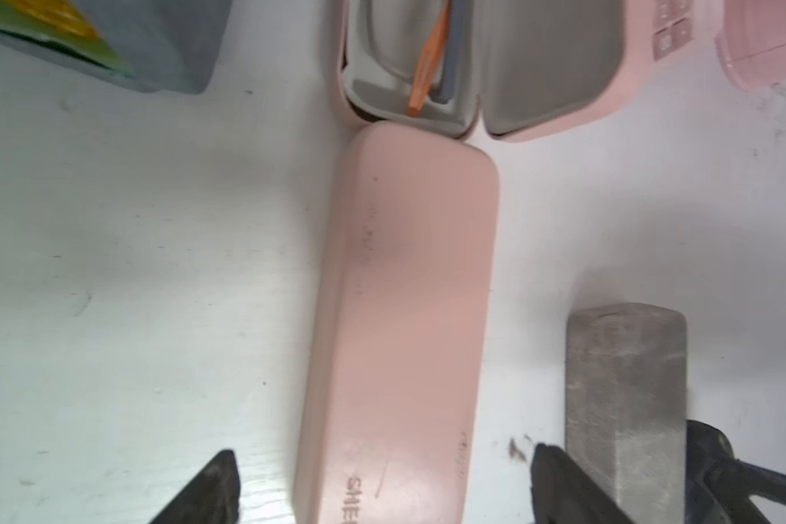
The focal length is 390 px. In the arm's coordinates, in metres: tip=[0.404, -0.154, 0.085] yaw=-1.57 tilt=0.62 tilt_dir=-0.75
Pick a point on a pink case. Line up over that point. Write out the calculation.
Pink case: pixel (401, 350)
Spot straight below the gripper: (334, 392)
Offset right in the picture ≈ 0.027 m
Offset up in the picture ≈ 0.011 m
Picture right, in the arm's axes = (cos(yaw), sin(yaw)) = (cos(-1.57), sin(-1.57)) = (0.001, -1.000)
Picture up, in the arm's axes = (-sin(yaw), cos(yaw)) = (1.000, 0.001)
Move = offset right × picture right + offset up × picture up = 0.027 × (0.001, -1.000) + 0.011 × (1.000, 0.001) = (0.011, -0.027) m
Target = tip + move = (0.404, -0.154) + (0.011, -0.027) = (0.415, -0.181) m
Length of the move = √(0.011² + (-0.027)²) = 0.029 m
Already lined up (within 0.02 m)? 0.029 ≥ 0.02, so no
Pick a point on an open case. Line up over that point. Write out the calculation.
Open case: pixel (550, 15)
Spot straight below the gripper: (334, 392)
Offset right in the picture ≈ 0.082 m
Offset up in the picture ≈ 0.134 m
Picture right, in the arm's axes = (cos(yaw), sin(yaw)) = (cos(-1.57), sin(-1.57)) = (0.001, -1.000)
Picture up, in the arm's axes = (-sin(yaw), cos(yaw)) = (1.000, 0.001)
Move = offset right × picture right + offset up × picture up = 0.082 × (0.001, -1.000) + 0.134 × (1.000, 0.001) = (0.134, -0.082) m
Target = tip + move = (0.404, -0.154) + (0.134, -0.082) = (0.538, -0.236) m
Length of the move = √(0.134² + (-0.082)²) = 0.157 m
Already lined up (within 0.02 m)? 0.157 ≥ 0.02, so no
